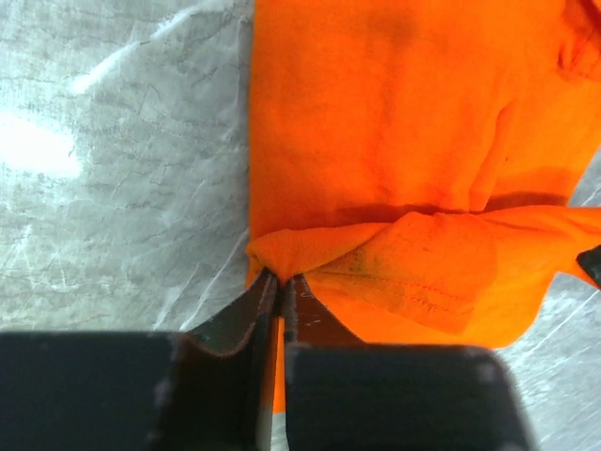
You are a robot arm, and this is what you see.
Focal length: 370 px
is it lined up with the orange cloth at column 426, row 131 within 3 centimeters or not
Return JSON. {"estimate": false}
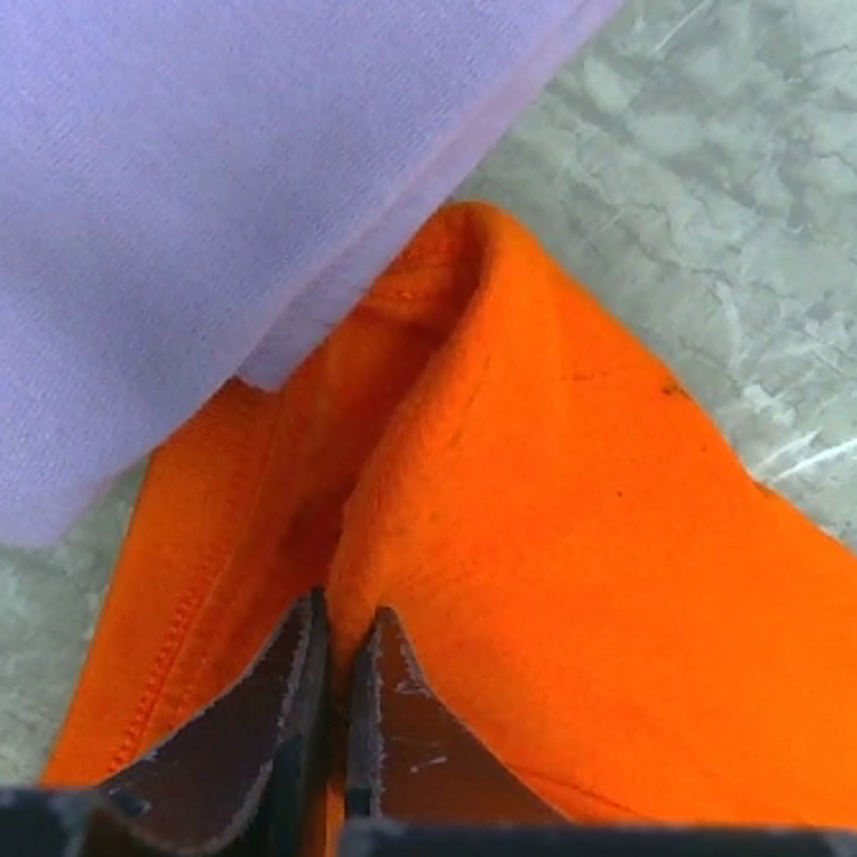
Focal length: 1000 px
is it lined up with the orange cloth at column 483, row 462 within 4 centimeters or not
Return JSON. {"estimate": true}
